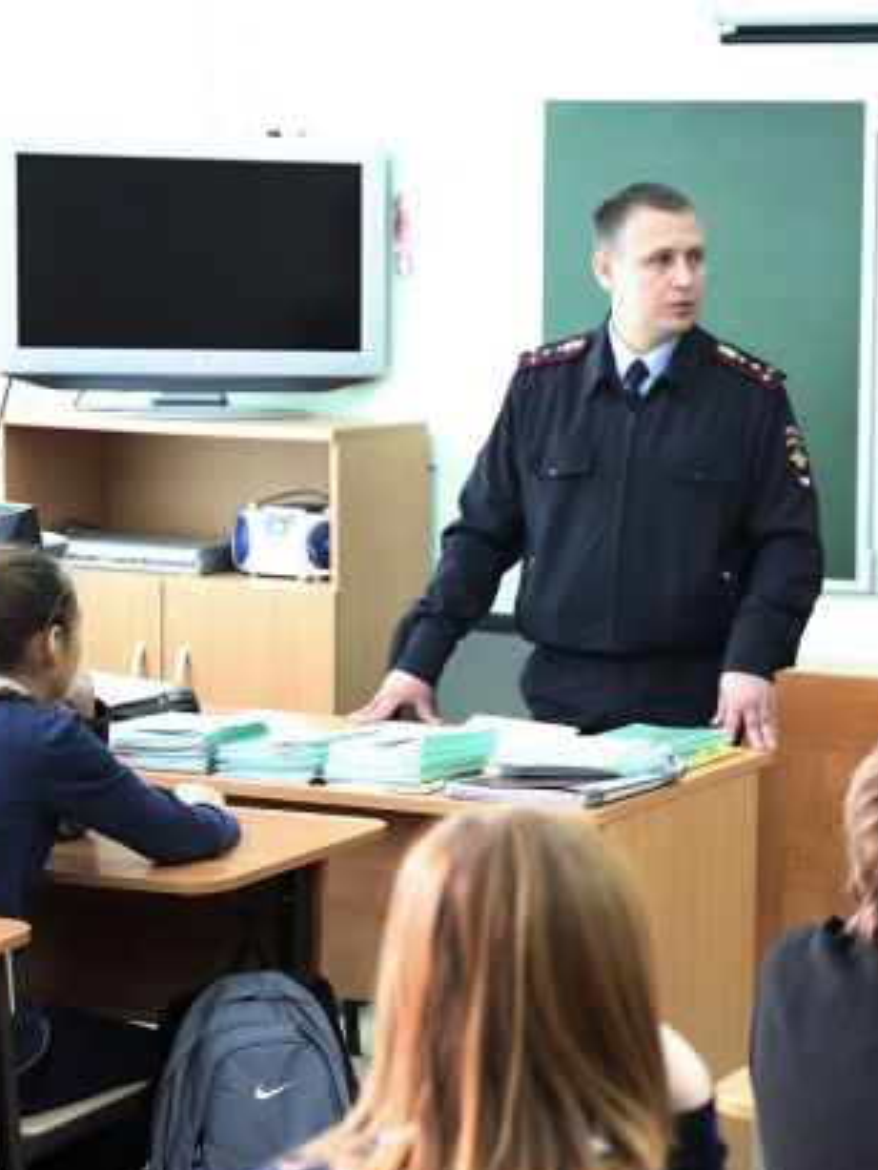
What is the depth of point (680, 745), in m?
4.32
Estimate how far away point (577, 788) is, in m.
3.94
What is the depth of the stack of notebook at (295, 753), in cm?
410.9
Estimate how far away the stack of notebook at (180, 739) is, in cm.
412.5
